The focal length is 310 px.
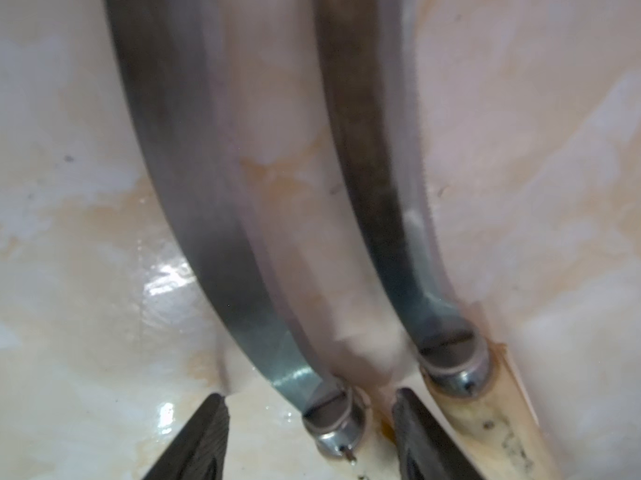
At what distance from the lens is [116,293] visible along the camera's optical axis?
7.9cm

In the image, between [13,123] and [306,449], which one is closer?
[13,123]

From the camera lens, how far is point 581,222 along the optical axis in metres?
0.080

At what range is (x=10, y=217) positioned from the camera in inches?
2.64

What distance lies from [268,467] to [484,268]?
109mm

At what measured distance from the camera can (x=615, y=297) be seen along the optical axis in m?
0.094

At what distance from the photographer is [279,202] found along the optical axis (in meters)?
0.070

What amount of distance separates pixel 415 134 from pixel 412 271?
27mm

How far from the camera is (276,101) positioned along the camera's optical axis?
2.36 inches

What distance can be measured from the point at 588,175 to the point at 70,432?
0.168 meters

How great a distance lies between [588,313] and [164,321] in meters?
0.123

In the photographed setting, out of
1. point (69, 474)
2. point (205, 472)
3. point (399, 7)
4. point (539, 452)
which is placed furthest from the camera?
point (69, 474)

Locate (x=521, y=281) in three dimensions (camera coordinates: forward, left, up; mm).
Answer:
(88, -55, -11)

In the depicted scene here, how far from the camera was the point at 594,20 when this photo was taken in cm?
5.8

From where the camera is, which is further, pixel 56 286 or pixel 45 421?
pixel 45 421

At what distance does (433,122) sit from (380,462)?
0.086m

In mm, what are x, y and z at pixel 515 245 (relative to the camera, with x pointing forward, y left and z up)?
(82, -50, -1)

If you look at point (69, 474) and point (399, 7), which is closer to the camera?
point (399, 7)

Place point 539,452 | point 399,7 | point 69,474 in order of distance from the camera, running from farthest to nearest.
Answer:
point 69,474 → point 539,452 → point 399,7

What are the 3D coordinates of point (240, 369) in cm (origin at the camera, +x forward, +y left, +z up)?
(9.7, 2.5, -3.7)

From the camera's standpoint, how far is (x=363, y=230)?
2.59 inches

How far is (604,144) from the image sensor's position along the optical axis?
0.070m
